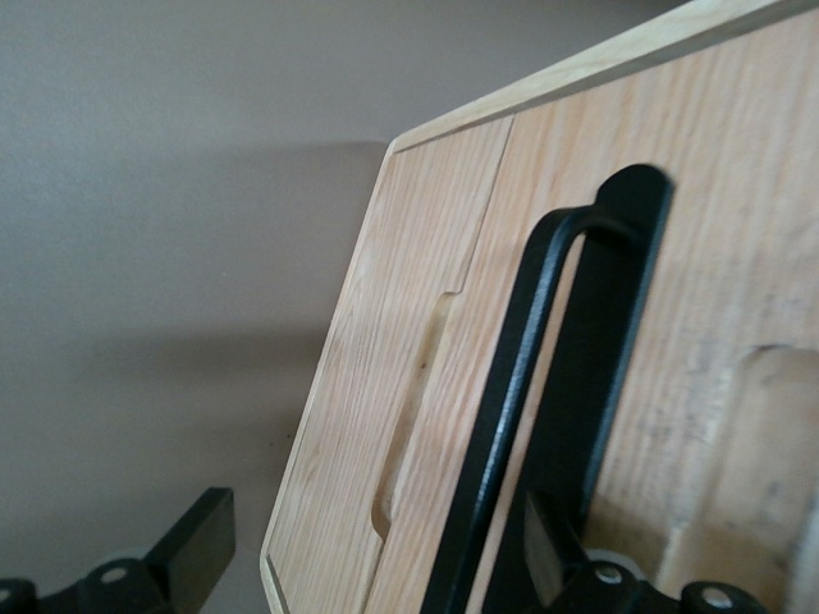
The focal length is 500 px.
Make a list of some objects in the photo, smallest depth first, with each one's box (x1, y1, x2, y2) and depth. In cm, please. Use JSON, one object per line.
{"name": "wooden cabinet", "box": [262, 0, 819, 614], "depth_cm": 12.0}
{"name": "black metal handle", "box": [421, 165, 673, 614], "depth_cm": 14.4}

